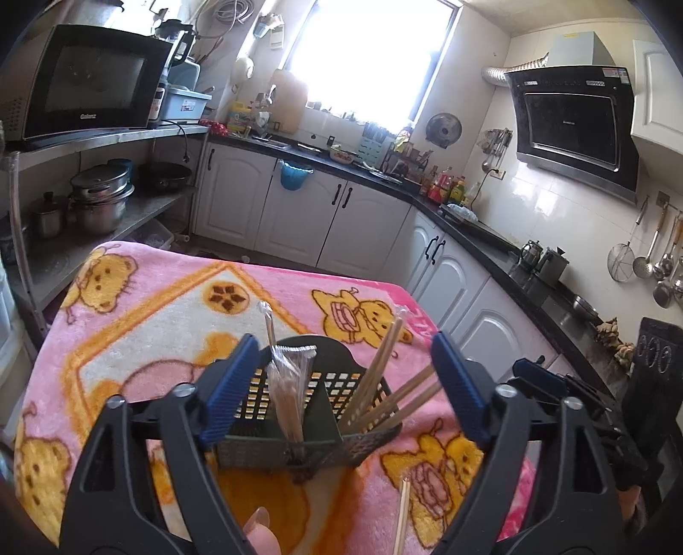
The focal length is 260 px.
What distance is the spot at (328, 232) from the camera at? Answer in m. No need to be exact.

Along the camera's viewing axis, the spot at (328, 232) is 1.58 m out.

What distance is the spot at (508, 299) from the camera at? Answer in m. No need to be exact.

Along the camera's viewing axis, the spot at (508, 299) is 0.71 m out.

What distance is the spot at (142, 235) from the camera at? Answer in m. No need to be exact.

Along the camera's viewing axis, the spot at (142, 235) is 0.92 m out.

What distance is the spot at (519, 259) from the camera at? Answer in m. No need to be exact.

Along the camera's viewing axis, the spot at (519, 259) is 1.07 m out.

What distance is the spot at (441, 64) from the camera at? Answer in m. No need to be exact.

Along the camera's viewing axis, the spot at (441, 64) is 1.54 m out.

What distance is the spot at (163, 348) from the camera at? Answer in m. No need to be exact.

Along the camera's viewing axis, the spot at (163, 348) is 0.31 m out.

